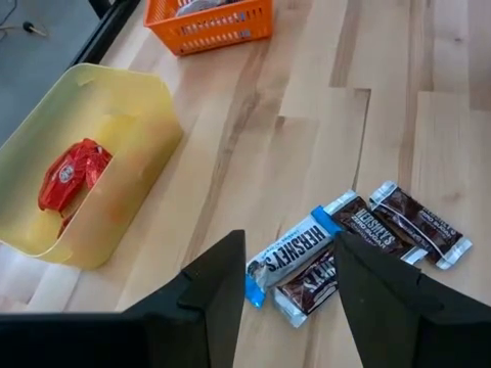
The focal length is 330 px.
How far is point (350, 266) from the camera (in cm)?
9.0
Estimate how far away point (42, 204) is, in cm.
32.6
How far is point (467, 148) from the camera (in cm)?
27.9
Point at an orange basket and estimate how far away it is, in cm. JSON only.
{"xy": [212, 20], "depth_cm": 37.0}
